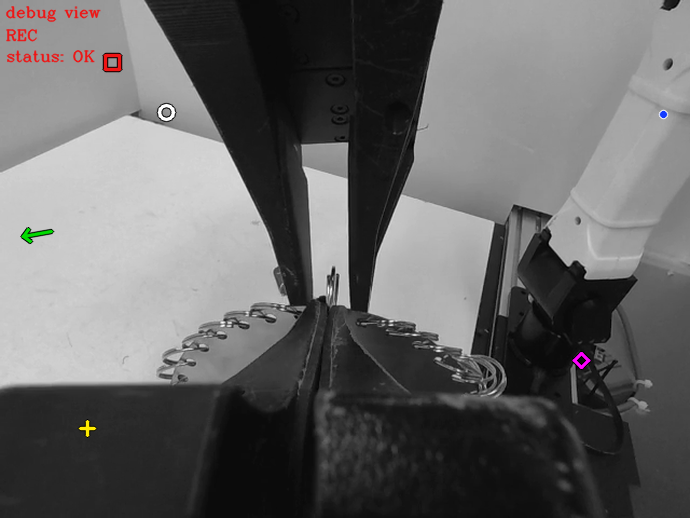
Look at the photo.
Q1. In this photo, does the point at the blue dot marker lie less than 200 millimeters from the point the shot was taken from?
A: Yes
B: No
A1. B

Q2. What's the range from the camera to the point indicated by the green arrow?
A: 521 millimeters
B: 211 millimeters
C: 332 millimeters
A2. A

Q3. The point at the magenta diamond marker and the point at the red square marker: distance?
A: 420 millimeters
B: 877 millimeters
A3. B

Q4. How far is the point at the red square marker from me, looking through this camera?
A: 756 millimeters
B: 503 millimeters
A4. A

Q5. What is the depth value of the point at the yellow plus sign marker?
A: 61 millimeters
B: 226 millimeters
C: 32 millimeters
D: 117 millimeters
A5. C

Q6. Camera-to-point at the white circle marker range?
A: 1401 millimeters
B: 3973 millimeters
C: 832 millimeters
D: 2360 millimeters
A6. C

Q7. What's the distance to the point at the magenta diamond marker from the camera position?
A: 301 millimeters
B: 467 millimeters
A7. B

